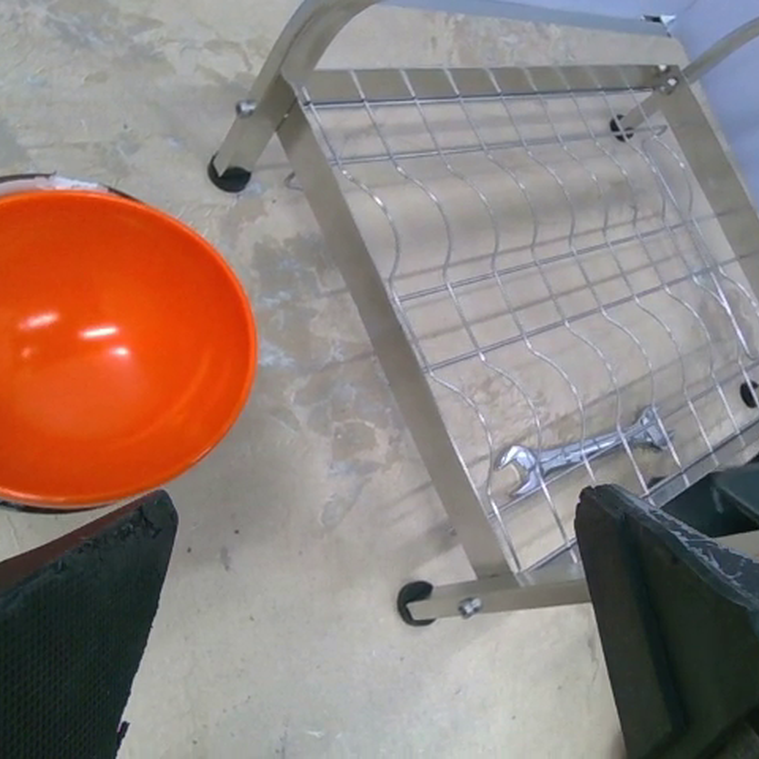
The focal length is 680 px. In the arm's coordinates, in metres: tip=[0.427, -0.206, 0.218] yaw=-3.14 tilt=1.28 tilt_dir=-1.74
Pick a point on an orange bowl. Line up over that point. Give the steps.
Orange bowl: at (60, 323)
Spot straight below the gripper: (185, 589)
Offset right in the picture ≈ -0.072 m
Offset up in the picture ≈ 0.079 m
Picture right, in the arm's axes = (cos(yaw), sin(yaw)) = (cos(-3.14), sin(-3.14)) = (-1.000, -0.002)
Picture up, in the arm's axes = (-sin(yaw), cos(yaw)) = (0.002, -1.000)
Move = offset right · picture right + offset up · picture up = -0.072 · (-1.000, -0.002) + 0.079 · (0.002, -1.000) = (0.072, -0.079) m
Goal = tip + move = (0.427, -0.206) + (0.072, -0.079) = (0.499, -0.285) m
Length of the move = √(0.072² + (-0.079)²) = 0.107 m
Lined up before the move (within 0.02 m)? 0.107 ≥ 0.02, so no
